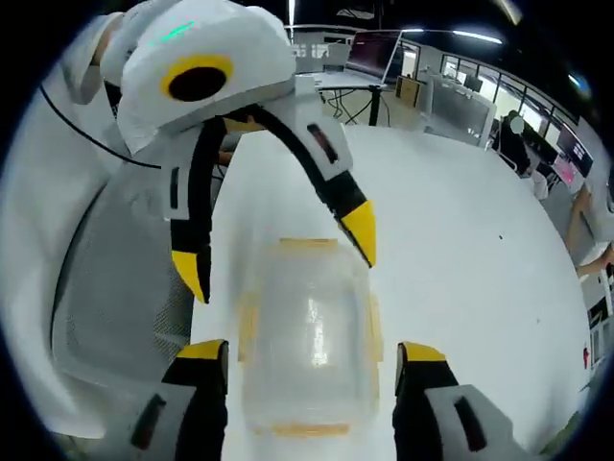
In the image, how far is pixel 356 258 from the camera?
0.898 ft

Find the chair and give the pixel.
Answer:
[125,288]

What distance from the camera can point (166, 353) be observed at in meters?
0.182

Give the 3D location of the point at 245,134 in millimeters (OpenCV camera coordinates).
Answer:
(-197, -336, 544)

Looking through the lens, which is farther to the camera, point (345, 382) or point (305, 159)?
point (345, 382)

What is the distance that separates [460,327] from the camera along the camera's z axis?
202 mm

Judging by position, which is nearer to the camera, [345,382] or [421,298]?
[345,382]

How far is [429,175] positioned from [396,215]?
20.0 centimetres

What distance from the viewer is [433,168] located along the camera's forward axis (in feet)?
1.407

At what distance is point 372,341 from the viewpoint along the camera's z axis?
0.206 metres

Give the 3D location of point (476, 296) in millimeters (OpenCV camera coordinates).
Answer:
(263, 84, 226)

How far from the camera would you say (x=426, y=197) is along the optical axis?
356 millimetres

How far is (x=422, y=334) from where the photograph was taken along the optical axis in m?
0.205

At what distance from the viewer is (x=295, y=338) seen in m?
0.211

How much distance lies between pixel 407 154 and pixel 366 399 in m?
0.550

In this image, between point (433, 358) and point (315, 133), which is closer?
point (433, 358)

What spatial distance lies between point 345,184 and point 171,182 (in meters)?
0.111

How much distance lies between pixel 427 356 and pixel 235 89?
0.154m

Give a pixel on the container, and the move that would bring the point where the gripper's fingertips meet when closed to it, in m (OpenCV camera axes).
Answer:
[307, 326], offset (-0.012, 0.041, 0.092)
